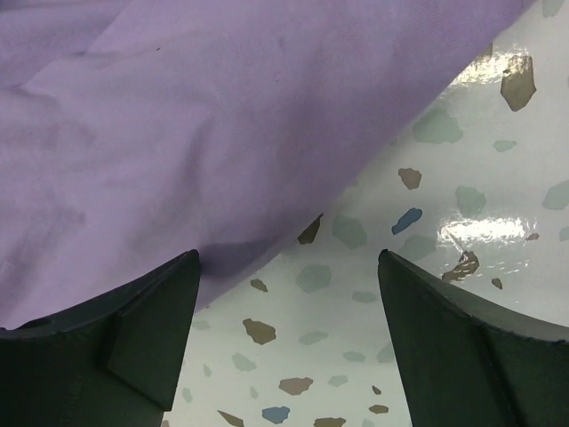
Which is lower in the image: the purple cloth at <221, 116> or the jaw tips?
the jaw tips
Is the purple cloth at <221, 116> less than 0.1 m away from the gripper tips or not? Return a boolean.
true
